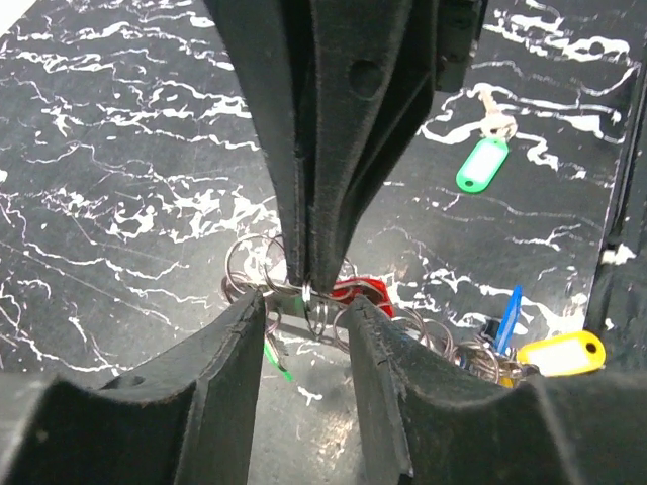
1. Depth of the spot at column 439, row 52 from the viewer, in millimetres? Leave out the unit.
130
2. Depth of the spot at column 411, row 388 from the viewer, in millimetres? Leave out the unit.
67
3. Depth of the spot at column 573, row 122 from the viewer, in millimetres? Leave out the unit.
316
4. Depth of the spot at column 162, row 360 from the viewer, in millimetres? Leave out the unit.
85
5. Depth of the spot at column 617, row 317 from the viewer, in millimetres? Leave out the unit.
252
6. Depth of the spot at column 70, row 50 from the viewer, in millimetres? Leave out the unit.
500
